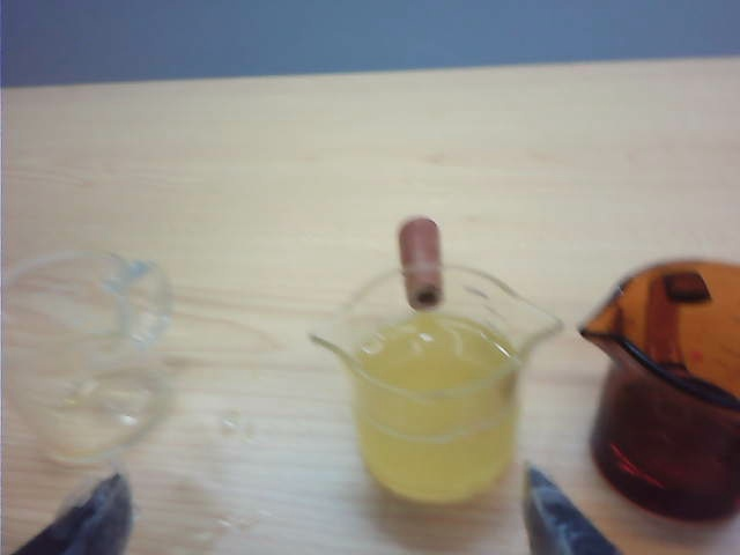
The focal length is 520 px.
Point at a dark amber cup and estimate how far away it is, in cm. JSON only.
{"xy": [670, 392], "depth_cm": 13.0}
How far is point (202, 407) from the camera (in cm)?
21.3
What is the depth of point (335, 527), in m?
0.169
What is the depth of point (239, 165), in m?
0.391
